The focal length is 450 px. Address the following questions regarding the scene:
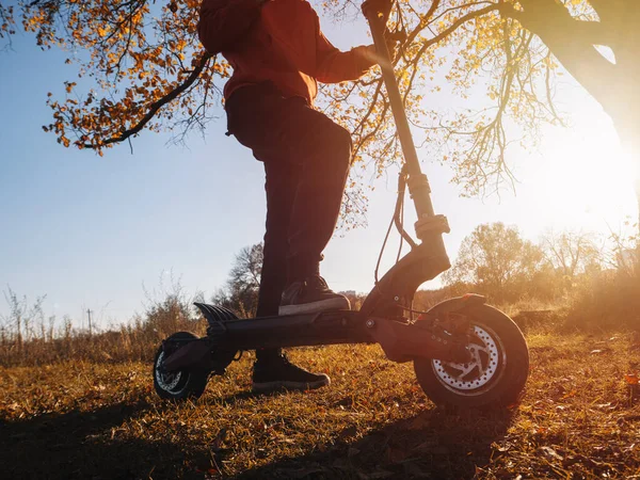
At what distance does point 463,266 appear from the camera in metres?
41.5

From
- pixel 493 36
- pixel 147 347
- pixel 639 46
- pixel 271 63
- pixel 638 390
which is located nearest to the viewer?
pixel 638 390

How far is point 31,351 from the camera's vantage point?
28.9 ft

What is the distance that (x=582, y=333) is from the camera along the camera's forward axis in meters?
6.29

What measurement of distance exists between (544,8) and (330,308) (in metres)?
4.93

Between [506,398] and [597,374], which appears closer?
[506,398]

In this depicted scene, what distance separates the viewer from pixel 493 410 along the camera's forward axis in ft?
6.25

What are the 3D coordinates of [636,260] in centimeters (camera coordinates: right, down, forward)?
(588, 39, 834)

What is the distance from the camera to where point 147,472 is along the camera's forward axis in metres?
1.68

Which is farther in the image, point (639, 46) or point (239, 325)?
point (639, 46)

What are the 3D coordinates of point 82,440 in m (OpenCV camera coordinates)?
(-1.22, 1.03, 2.31)

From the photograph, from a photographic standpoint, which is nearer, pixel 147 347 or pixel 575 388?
pixel 575 388

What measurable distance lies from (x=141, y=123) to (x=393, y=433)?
8.70 meters

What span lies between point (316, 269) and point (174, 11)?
754 cm

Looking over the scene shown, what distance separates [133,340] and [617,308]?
880 cm

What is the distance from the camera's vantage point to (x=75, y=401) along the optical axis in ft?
11.6

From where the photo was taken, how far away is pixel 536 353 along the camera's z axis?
4.11 metres

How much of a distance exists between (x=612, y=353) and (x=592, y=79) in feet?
9.89

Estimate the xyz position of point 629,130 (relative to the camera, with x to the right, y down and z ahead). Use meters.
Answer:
(3.29, -1.16, 4.77)

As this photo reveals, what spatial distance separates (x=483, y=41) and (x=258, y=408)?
10.5m

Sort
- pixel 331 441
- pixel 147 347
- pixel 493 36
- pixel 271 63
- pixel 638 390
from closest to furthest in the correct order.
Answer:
pixel 331 441 < pixel 638 390 < pixel 271 63 < pixel 147 347 < pixel 493 36

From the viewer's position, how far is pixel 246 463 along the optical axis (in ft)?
5.40

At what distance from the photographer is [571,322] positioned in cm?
727
